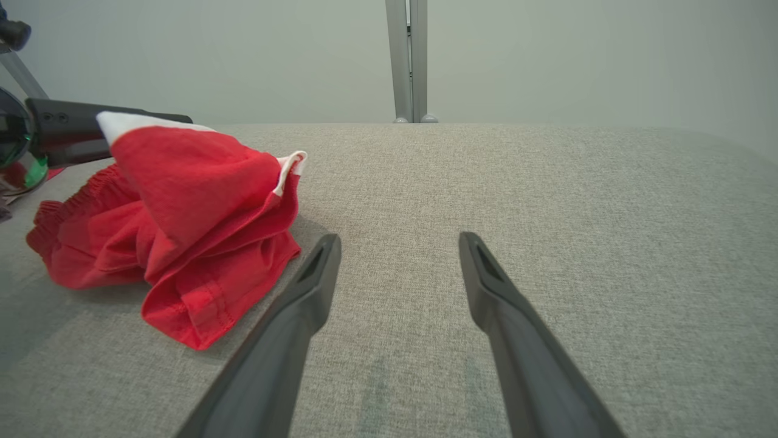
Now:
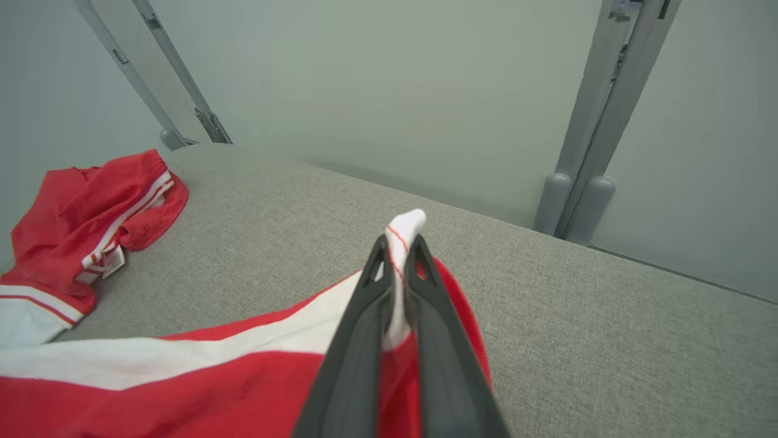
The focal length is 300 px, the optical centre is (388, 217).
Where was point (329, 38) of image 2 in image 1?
[195, 37]
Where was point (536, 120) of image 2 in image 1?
[368, 79]
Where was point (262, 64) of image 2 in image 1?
[132, 71]
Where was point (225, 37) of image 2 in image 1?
[90, 51]
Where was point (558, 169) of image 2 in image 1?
[397, 116]
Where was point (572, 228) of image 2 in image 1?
hidden
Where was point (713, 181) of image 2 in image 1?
[483, 99]
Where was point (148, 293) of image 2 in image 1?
[59, 198]
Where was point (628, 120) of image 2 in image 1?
[422, 68]
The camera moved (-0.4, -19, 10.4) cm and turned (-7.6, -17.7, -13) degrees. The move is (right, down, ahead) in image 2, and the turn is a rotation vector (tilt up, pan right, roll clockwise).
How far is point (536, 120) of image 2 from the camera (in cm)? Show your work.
In image 1: (368, 79)
Lens distortion: small
Corrected for the turn = (368, 79) rotated by (7.6, 17.7, 13) degrees = (505, 30)
Parallax in y = 30 - 120 = -90 px
Pixels from centre = 30 - 217 = -187 px
Depth = (focal length * move down - pixels from centre * move ahead) / parallax = (300 * (-19) - (-187) * 10.4) / (-90) = (-5700 - (-1944.8)) / (-90) = -3755.2 / (-90) = 41.7 cm
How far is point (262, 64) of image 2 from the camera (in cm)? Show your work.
In image 1: (132, 71)
Lens distortion: too large to triangulate
Estimated depth ~ 57.5 cm
